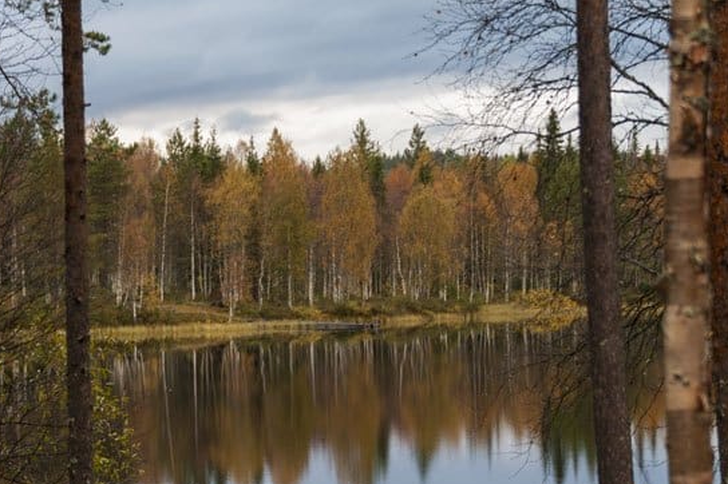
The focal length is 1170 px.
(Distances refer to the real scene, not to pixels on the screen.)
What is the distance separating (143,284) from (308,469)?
3487 centimetres

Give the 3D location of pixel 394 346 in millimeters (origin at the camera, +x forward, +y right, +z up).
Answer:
(54147, 1396, -4868)

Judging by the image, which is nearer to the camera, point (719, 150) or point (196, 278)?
point (719, 150)

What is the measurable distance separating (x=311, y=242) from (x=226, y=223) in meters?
6.56

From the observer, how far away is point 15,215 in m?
11.1

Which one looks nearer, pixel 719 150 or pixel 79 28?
pixel 719 150

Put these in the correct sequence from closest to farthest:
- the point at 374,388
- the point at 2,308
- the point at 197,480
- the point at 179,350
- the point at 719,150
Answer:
the point at 719,150 → the point at 2,308 → the point at 197,480 → the point at 374,388 → the point at 179,350

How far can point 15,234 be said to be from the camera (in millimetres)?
11842

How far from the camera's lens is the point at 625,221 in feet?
32.2

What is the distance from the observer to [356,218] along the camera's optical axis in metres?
68.7

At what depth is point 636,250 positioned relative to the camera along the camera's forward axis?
10819mm

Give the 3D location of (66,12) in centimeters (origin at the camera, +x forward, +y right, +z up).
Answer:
(946, -238, 183)

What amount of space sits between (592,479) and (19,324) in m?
14.4

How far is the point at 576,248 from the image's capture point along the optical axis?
10788mm

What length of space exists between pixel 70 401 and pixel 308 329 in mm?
53326

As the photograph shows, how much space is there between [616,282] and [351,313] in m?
60.8

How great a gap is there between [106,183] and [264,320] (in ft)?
48.3

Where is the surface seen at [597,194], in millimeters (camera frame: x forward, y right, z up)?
(7469, 1489, 301)

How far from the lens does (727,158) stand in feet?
22.1

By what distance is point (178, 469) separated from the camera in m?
24.7

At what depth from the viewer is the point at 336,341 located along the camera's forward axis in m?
56.5

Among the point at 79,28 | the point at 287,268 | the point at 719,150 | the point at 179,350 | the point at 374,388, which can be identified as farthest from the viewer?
the point at 287,268

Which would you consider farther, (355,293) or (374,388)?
(355,293)
